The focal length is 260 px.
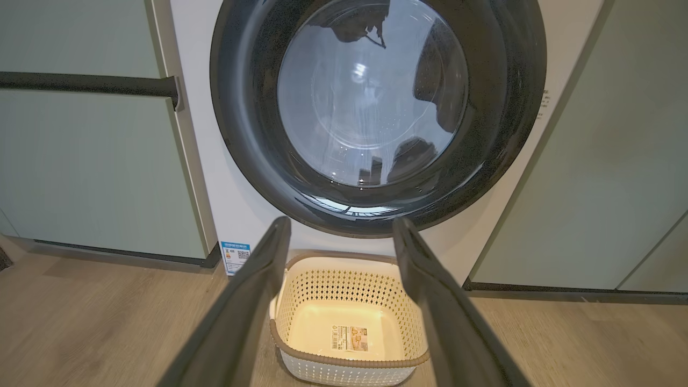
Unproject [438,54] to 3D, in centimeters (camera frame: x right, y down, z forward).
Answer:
(13.4, -19.0, 37.1)

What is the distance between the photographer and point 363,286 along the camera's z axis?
622mm

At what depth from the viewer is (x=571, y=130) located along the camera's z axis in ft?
1.378

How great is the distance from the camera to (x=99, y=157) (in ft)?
1.586

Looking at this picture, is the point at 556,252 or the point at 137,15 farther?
the point at 556,252

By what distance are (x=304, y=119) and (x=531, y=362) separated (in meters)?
0.705

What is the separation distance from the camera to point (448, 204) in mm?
463

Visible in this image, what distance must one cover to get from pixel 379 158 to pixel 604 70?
0.358 m

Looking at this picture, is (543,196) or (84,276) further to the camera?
(84,276)

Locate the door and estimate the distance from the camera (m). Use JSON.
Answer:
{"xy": [242, 135], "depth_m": 0.418}

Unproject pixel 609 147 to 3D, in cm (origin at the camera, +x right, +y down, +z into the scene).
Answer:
(45.7, -7.1, 43.4)

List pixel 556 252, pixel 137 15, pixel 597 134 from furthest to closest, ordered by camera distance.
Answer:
pixel 556 252, pixel 597 134, pixel 137 15

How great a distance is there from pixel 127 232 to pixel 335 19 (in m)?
0.633

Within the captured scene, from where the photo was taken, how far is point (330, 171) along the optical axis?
0.490 metres

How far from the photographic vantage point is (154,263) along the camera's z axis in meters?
0.721

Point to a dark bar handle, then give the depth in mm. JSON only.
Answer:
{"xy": [86, 84], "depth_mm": 411}

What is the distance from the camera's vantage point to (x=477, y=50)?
34.9 cm

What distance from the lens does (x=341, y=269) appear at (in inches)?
23.82

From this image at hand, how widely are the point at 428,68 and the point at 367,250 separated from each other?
15.18 inches

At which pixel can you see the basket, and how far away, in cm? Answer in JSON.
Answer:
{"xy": [344, 371], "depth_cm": 41.9}
